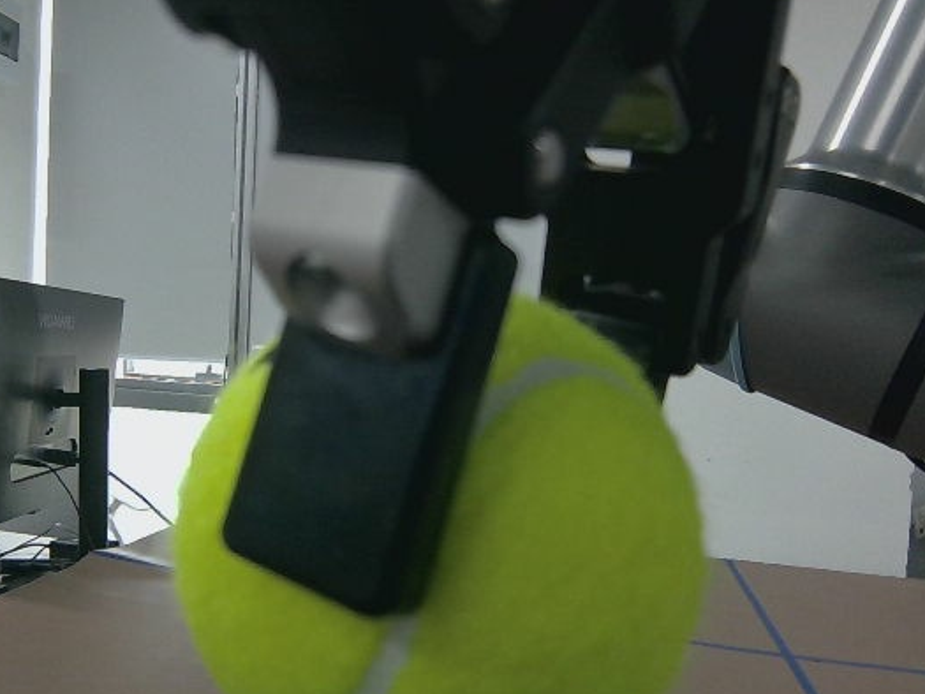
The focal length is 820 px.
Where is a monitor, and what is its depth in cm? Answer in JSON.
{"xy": [6, 414], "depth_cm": 104.4}
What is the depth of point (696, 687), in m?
0.728
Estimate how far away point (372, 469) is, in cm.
8.2
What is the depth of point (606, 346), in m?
0.105
